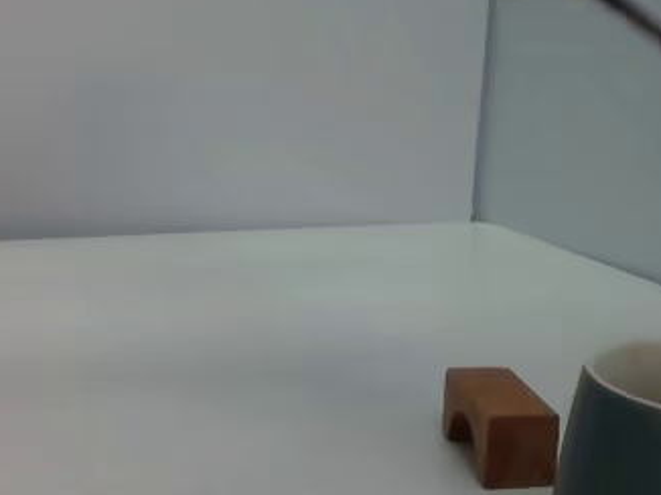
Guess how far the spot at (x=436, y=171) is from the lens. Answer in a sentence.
The distance from the camera to the spot at (x=436, y=171) is 992 mm.

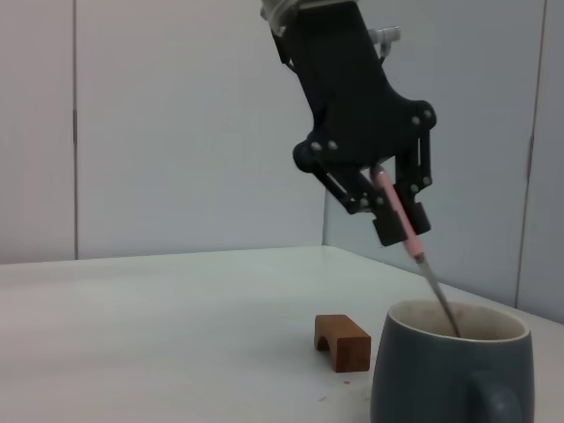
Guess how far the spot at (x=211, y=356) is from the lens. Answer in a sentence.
The distance from the camera to the spot at (x=211, y=356) is 490 mm.

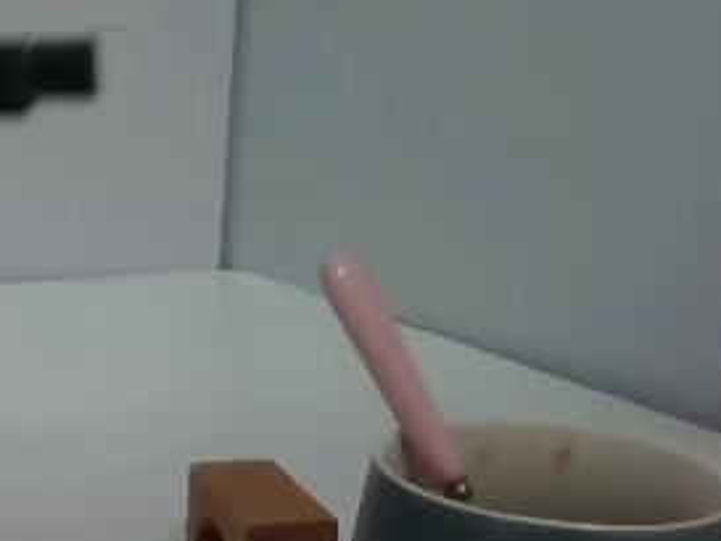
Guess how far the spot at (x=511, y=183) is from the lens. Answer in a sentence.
The distance from the camera to the spot at (x=511, y=183) is 820 mm.

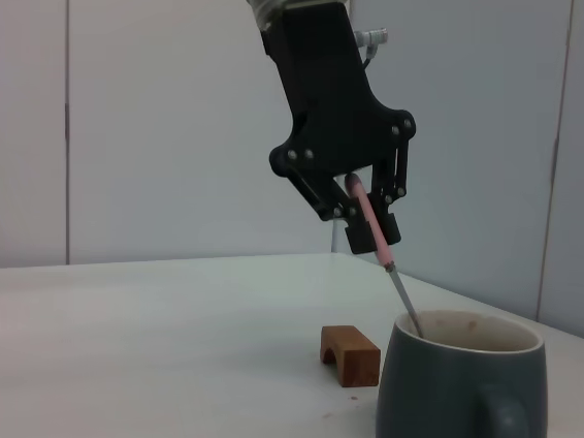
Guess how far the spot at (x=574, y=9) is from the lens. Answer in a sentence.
The distance from the camera to the spot at (x=574, y=9) is 637 mm.

